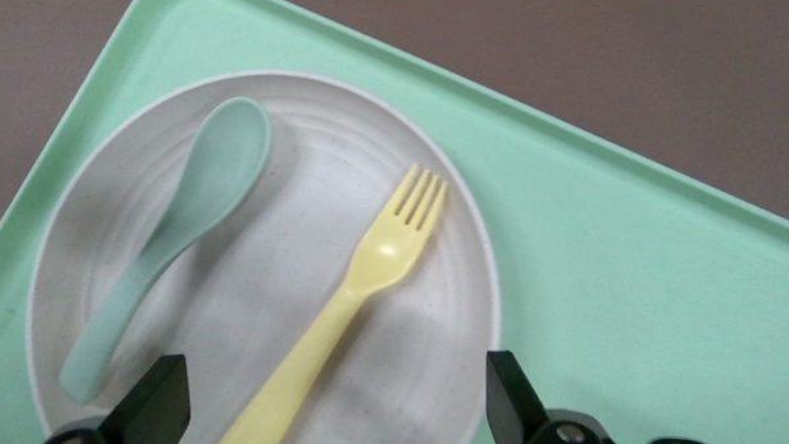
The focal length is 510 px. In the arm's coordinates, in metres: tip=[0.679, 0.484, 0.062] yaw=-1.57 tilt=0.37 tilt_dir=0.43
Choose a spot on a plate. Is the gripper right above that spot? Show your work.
Plate: at (330, 180)
Spot straight below the gripper: (367, 346)
Gap right in the image ~ -0.016 m
Gap up in the image ~ 0.074 m
Image right, in the arm's axes = (cos(yaw), sin(yaw)) = (cos(-1.57), sin(-1.57)) = (0.001, -1.000)
Image up, in the arm's axes = (-sin(yaw), cos(yaw)) = (1.000, 0.001)
Move = gap right * image right + gap up * image up = -0.016 * (0.001, -1.000) + 0.074 * (1.000, 0.001) = (0.074, 0.016) m
Goal = tip + move = (0.679, 0.484) + (0.074, 0.016) = (0.753, 0.500) m
Length of the move = sqrt(0.074**2 + 0.016**2) = 0.076 m
Lined up (within 0.02 m)? 0.076 >= 0.02, so no
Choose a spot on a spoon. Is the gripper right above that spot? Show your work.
Spoon: at (198, 204)
Spot straight below the gripper: (367, 346)
Gap right in the image ~ -0.071 m
Gap up in the image ~ 0.062 m
Image right, in the arm's axes = (cos(yaw), sin(yaw)) = (cos(-1.57), sin(-1.57)) = (0.001, -1.000)
Image up, in the arm's axes = (-sin(yaw), cos(yaw)) = (1.000, 0.001)
Move = gap right * image right + gap up * image up = -0.071 * (0.001, -1.000) + 0.062 * (1.000, 0.001) = (0.062, 0.071) m
Goal = tip + move = (0.679, 0.484) + (0.062, 0.071) = (0.741, 0.555) m
Length of the move = sqrt(0.062**2 + 0.071**2) = 0.094 m
Lined up (within 0.02 m)? 0.094 >= 0.02, so no
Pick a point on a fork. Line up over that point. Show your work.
Fork: at (369, 269)
Spot straight below the gripper: (367, 346)
Gap right in the image ~ 0.003 m
Gap up in the image ~ 0.032 m
Image right, in the arm's axes = (cos(yaw), sin(yaw)) = (cos(-1.57), sin(-1.57)) = (0.001, -1.000)
Image up, in the arm's axes = (-sin(yaw), cos(yaw)) = (1.000, 0.001)
Move = gap right * image right + gap up * image up = 0.003 * (0.001, -1.000) + 0.032 * (1.000, 0.001) = (0.032, -0.003) m
Goal = tip + move = (0.679, 0.484) + (0.032, -0.003) = (0.711, 0.481) m
Length of the move = sqrt(0.032**2 + (-0.003)**2) = 0.032 m
Lined up to begin with (within 0.02 m)? 0.032 >= 0.02, so no
